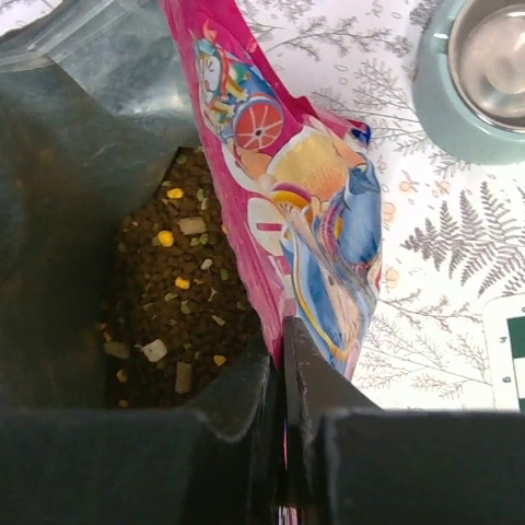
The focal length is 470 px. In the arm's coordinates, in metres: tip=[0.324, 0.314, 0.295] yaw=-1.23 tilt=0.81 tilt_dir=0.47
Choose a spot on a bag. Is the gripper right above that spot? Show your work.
Bag: pixel (302, 276)
Where the gripper would land: (327, 264)
Error right in the image ≈ 0.007 m (measured in the arm's xy plane; from this camera angle, the point appears left of the landing spot)
Error up in the image ≈ 0.016 m (measured in the arm's xy plane; from this camera angle, the point appears below the landing spot)
Image right, in the arm's axes = (cos(yaw), sin(yaw)) = (cos(-1.23), sin(-1.23)) = (0.334, -0.942)
Image up, in the arm's axes = (-sin(yaw), cos(yaw)) = (0.942, 0.334)
Move = error right × image right + error up × image up = 0.007 × (0.334, -0.942) + 0.016 × (0.942, 0.334) = (0.017, -0.001) m
New position = tip + move = (0.324, 0.314) + (0.017, -0.001) = (0.341, 0.313) m
Distance to move = √(0.017² + (-0.001)²) = 0.017 m
Lined up (within 0.02 m)? 0.017 < 0.02, so yes
